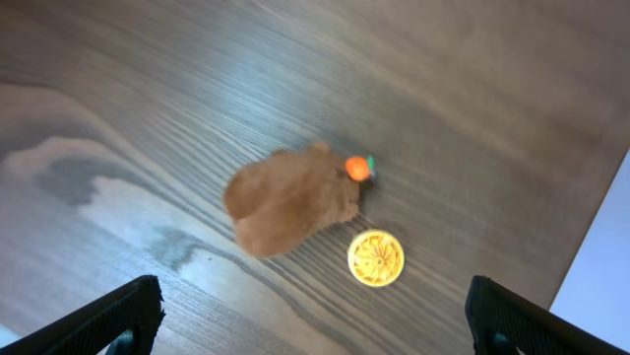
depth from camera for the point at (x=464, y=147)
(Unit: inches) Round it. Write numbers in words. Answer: Twelve inches
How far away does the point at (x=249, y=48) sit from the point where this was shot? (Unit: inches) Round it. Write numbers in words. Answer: Thirteen inches
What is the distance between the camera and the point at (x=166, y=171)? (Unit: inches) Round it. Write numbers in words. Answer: Thirteen inches
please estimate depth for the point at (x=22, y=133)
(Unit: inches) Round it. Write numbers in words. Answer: Thirteen inches
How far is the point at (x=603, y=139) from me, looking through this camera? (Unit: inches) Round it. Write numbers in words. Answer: Twelve inches
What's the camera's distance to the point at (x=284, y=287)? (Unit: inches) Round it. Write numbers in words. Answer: Thirteen inches
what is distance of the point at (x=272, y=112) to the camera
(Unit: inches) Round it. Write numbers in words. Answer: Thirteen inches
